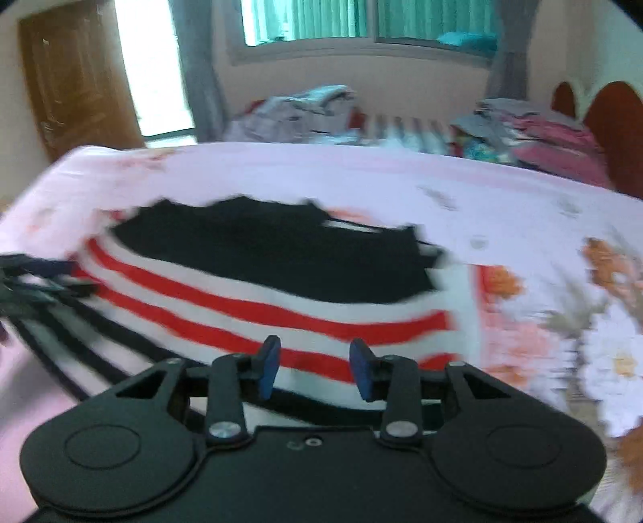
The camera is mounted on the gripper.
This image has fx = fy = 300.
Input: Not the pixel distance, the real one: how far is the spot at pixel column 328, row 109 from the spot at pixel column 186, row 65 (metres)?
Output: 1.04 m
Input: What is the direct line distance between the spot at pixel column 456, row 127 and the spot at pixel column 229, row 120 (metres)?
Output: 1.41 m
Input: between the spot at pixel column 328, row 109 and the spot at pixel column 229, row 120 which is further from camera
Output: the spot at pixel column 229, row 120
